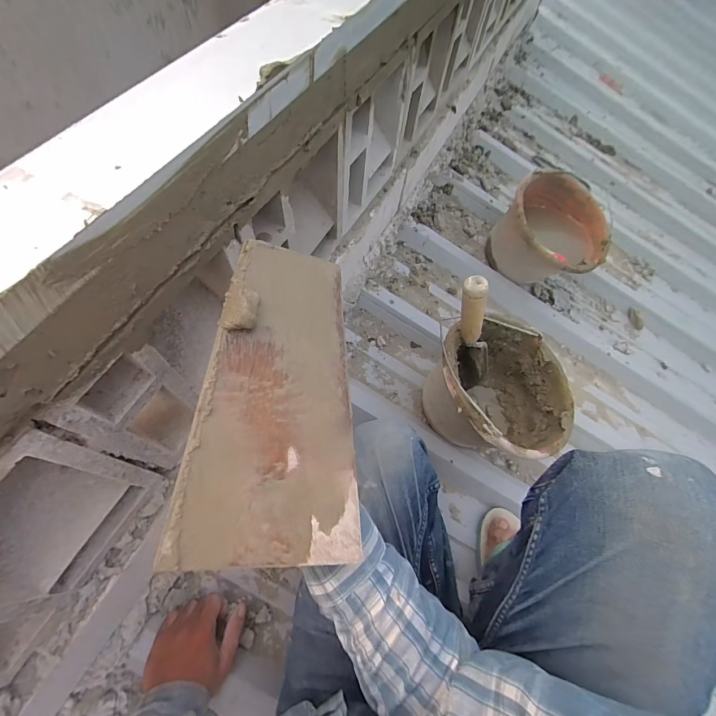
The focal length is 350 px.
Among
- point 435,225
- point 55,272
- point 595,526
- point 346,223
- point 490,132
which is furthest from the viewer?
point 490,132

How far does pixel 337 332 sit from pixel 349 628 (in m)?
0.24

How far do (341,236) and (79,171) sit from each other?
38.7cm

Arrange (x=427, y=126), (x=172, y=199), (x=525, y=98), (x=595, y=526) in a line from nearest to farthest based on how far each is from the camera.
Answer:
(x=172, y=199), (x=595, y=526), (x=427, y=126), (x=525, y=98)

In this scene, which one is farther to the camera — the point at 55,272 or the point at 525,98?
the point at 525,98

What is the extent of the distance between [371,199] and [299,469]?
0.52 metres

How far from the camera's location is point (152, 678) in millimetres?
422

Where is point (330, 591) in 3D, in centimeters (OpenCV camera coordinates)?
(-2.2, 18.5, 27.7)

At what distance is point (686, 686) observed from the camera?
0.23 metres

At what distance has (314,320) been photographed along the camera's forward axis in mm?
270

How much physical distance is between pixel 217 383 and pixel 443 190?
86.7 cm

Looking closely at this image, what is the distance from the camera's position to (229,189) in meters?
0.28

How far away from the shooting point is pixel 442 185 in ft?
2.96

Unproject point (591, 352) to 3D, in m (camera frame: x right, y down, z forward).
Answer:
(0.563, -0.013, 0.848)

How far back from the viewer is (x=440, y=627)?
29.9 centimetres

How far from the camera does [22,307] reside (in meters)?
0.18

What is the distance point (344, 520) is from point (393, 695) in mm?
172

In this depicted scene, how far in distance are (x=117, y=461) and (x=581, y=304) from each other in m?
1.02

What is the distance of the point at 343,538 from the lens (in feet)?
0.75

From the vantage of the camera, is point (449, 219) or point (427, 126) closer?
point (427, 126)

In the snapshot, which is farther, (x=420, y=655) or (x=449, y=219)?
(x=449, y=219)

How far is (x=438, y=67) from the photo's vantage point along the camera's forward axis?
2.081 ft

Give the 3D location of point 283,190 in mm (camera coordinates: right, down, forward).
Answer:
(-76, -171, 357)
